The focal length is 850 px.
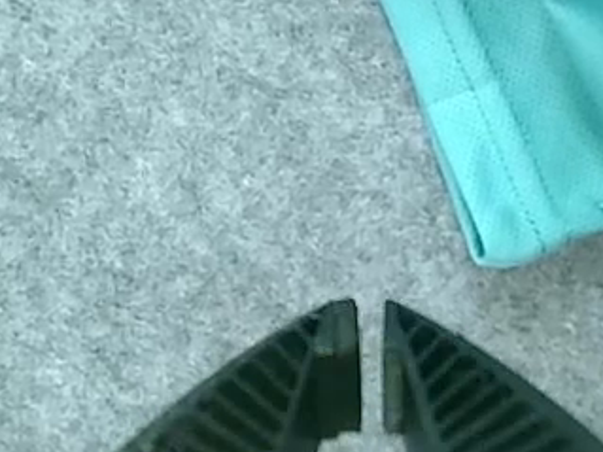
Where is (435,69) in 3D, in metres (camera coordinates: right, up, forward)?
(0.030, 0.035, 0.189)

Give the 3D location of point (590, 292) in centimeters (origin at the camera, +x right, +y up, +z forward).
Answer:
(6.7, -1.6, 19.3)

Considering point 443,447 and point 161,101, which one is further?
point 161,101

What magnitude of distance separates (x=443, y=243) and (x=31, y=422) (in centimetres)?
12.5

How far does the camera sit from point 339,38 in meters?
0.201

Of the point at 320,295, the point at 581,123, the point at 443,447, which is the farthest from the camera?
the point at 320,295

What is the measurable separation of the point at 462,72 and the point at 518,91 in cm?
1.3

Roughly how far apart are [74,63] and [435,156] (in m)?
0.096

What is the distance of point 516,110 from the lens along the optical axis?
0.185 meters

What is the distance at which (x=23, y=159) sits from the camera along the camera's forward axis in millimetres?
234

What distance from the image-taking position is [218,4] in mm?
209

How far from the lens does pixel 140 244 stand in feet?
0.747

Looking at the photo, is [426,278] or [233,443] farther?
[426,278]

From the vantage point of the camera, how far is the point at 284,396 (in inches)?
4.53

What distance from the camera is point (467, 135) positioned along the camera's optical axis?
0.614 feet

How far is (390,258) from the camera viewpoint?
0.680 ft

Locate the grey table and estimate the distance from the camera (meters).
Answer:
(33,101), 0.230 meters

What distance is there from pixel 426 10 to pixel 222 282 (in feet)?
0.283
